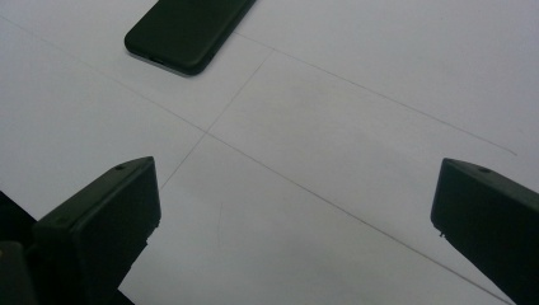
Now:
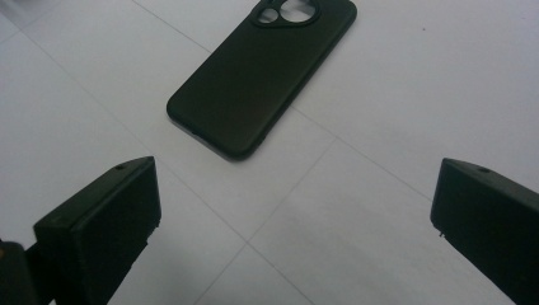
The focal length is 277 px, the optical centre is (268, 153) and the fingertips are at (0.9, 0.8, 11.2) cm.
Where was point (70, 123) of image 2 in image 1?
[31, 67]
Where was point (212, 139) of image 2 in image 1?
[168, 59]
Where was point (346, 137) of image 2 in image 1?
[281, 48]
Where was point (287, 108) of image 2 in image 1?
[231, 33]
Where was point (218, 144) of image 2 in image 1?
[172, 62]
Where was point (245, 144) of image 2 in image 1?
[197, 58]
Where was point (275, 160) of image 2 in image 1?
[223, 71]
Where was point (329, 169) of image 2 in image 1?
[269, 72]
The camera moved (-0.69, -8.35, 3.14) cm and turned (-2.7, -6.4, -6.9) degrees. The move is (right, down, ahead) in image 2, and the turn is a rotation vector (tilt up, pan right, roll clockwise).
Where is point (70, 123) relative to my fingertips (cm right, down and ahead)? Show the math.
Same point in image 1: (31, 67)
Lens distortion: small
Without the rotation = (31, 67) rotated by (2.7, 6.4, 6.9) degrees = (88, 36)
Parallax in y = 36 − 123 = -87 px
Pixels from centre = 36 − 153 = -117 px
Depth = (focal length × move down − pixels from centre × move ahead) / parallax = (277 × (-8.35) − (-117) × 3.14) / (-87) = (-2312.95 − (-367.38)) / (-87) = -1945.57 / (-87) = 22.4 cm
Right of the camera ≈ -16.2 cm
Down from the camera ≈ -2.4 cm
From the fingertips = (right, down, depth) − fingertips = (-16.2, -2.4, 22.4) − (0.9, 0.8, 11.2) = (-17.1, -3.2, 11.2) cm
Would the fingertips close on that exact spot? no
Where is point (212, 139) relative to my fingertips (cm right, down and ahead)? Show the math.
Same point in image 1: (168, 59)
Lens distortion: small
Without the rotation = (168, 59) rotated by (2.7, 6.4, 6.9) degrees = (213, 38)
Parallax in y = 38 − 139 = -101 px
Pixels from centre = 38 − 153 = -115 px
Depth = (focal length × move down − pixels from centre × move ahead) / parallax = (277 × (-8.35) − (-115) × 3.14) / (-101) = (-2312.95 − (-361.1)) / (-101) = -1951.85 / (-101) = 19.3 cm
Right of the camera = (x − centre x) × depth / focal length = (212 − 268) × 19.3 / 277 = -3.9 cm
Down from the camera = (y − centre y) × depth / focal length = (139 − 153) × 19.3 / 277 = -1.0 cm
From the fingertips = (right, down, depth) − fingertips = (-3.9, -1.0, 19.3) − (0.9, 0.8, 11.2) = (-4.8, -1.8, 8.1) cm
Would the fingertips close on that exact spot? no
